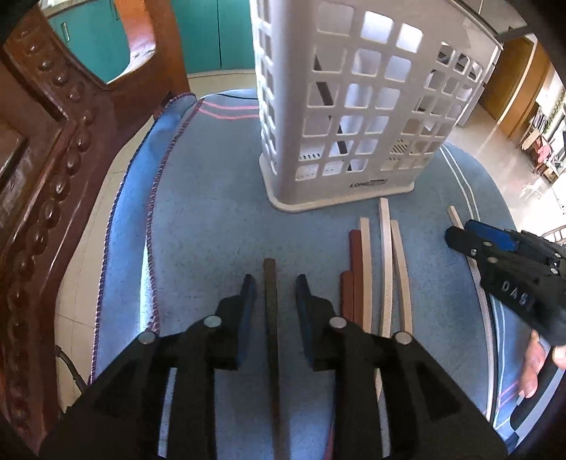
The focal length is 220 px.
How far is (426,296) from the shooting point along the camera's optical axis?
0.114 m

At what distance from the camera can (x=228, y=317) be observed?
8.4cm

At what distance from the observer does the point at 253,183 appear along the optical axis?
148mm

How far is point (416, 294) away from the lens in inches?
4.52

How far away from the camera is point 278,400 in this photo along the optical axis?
8.6 cm

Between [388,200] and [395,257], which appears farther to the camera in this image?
[388,200]

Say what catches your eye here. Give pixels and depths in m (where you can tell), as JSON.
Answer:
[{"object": "carved dark wooden chair", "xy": [53, 177]}, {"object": "blue towel", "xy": [212, 219], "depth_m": 0.133}, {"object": "white lattice utensil holder", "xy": [340, 117]}, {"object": "dark brown chopstick", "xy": [271, 308], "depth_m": 0.110}]

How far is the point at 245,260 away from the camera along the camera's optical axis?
0.404 ft

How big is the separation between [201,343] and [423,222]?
0.544 ft

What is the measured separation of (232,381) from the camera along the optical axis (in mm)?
90

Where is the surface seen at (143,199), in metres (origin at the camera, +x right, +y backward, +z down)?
(-0.092, -0.132, -0.021)

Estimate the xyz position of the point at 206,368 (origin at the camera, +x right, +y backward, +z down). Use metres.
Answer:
(-0.022, -0.057, 0.045)

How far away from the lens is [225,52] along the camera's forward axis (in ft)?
3.128

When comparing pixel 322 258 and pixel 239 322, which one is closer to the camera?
pixel 239 322

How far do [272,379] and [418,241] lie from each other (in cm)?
13.2

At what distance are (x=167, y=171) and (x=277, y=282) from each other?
0.112 metres

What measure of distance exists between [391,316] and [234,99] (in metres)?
0.237

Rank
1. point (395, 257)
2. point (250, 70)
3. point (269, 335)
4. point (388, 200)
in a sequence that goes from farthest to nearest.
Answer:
point (250, 70) → point (388, 200) → point (395, 257) → point (269, 335)
